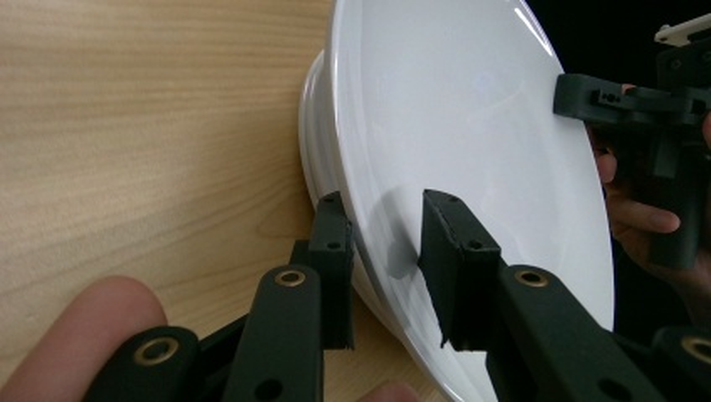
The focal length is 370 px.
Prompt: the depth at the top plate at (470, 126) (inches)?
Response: about 7.2 inches

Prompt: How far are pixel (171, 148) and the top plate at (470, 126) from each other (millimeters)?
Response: about 135 millimeters

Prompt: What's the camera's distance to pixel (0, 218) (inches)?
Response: about 3.7 inches

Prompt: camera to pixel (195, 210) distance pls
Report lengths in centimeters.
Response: about 12.7 centimeters

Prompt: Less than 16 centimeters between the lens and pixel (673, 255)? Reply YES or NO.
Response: NO

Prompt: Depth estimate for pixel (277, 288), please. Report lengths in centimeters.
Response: about 6.8 centimeters

